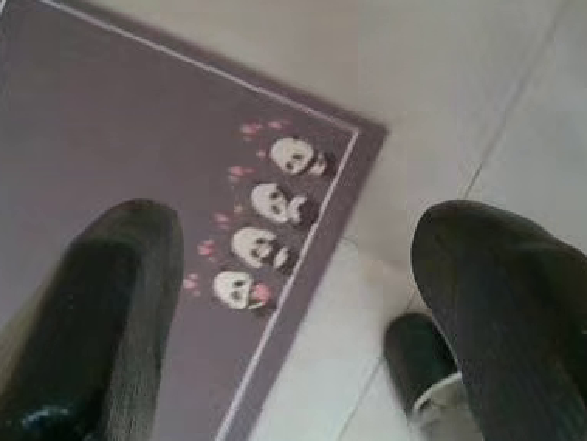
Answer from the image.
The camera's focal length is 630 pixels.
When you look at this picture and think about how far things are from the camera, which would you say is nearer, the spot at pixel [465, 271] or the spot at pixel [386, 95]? the spot at pixel [465, 271]
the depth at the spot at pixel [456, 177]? 25.3in
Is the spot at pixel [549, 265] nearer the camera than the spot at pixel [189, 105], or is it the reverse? the spot at pixel [549, 265]
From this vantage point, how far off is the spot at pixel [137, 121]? 26.6in
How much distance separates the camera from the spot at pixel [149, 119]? 26.5in
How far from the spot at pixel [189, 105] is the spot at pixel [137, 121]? 2.5in
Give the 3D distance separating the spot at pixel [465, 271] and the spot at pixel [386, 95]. 22.9in
